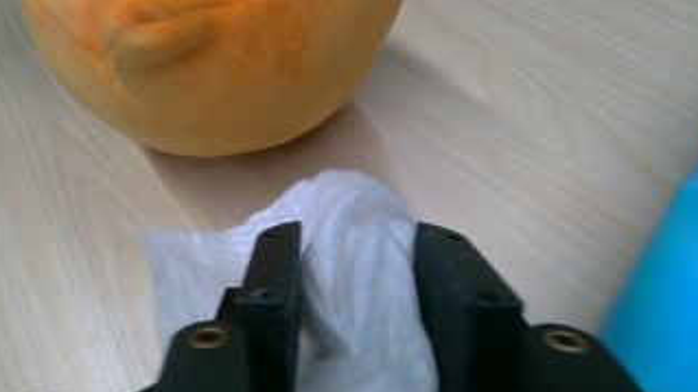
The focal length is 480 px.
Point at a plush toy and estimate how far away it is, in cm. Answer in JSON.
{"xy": [213, 53], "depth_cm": 13.1}
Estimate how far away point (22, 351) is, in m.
0.169
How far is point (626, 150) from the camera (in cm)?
18.7
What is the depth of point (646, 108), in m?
0.198
